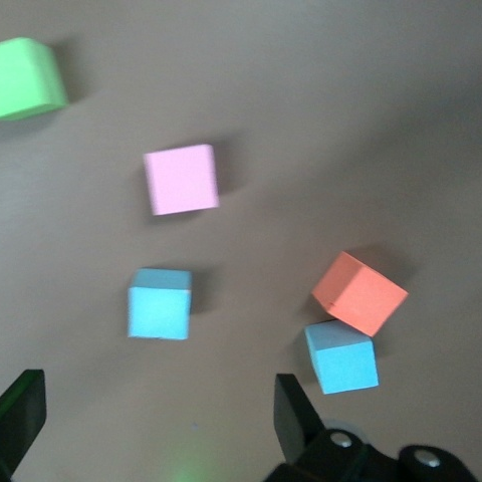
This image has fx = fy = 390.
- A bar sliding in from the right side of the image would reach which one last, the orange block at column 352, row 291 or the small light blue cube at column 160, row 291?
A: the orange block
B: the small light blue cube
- B
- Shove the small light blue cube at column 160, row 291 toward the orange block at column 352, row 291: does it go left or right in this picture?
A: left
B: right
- B
